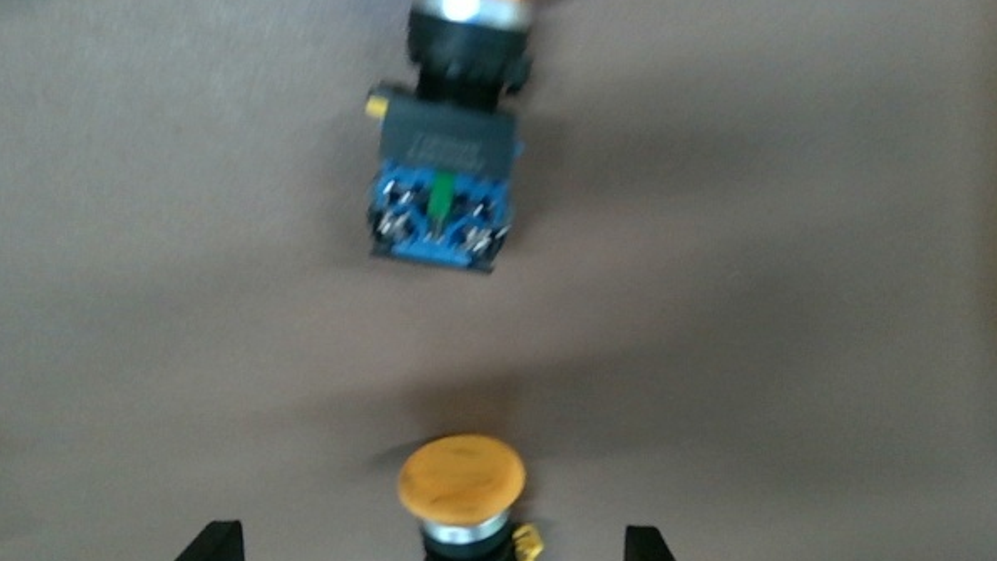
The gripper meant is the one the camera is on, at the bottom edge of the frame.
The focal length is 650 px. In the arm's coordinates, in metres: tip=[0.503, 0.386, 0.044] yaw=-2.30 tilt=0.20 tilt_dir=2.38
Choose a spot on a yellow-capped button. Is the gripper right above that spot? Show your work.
Yellow-capped button: pixel (464, 546)
Where the gripper would land: (447, 472)
Offset right in the image ≈ 0.004 m
Offset up in the image ≈ -0.023 m
Image right, in the arm's axes = (cos(yaw), sin(yaw)) = (cos(-2.30), sin(-2.30)) = (-0.666, -0.746)
Image up, in the arm's axes = (-sin(yaw), cos(yaw)) = (0.746, -0.666)
Move = offset right * image right + offset up * image up = 0.004 * (-0.666, -0.746) + (-0.023) * (0.746, -0.666) = (-0.020, 0.012) m
Goal = tip + move = (0.503, 0.386) + (-0.020, 0.012) = (0.483, 0.398) m
Length of the move = sqrt((-0.020)^2 + 0.012^2) = 0.023 m
Lined up (within 0.02 m)? 0.023 >= 0.02, so no
